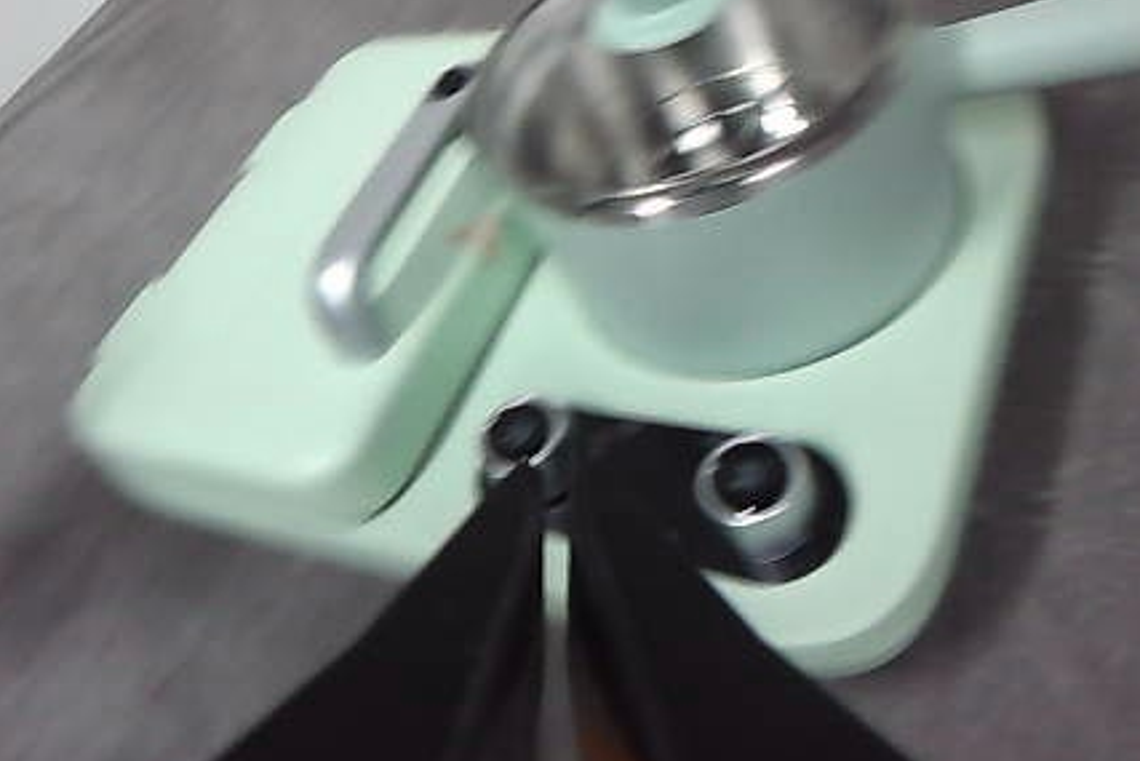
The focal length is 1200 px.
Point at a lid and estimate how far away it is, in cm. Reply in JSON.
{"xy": [716, 46], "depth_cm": 39.2}
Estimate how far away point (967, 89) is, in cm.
39.7
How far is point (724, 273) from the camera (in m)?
0.38
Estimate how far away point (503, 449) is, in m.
0.41
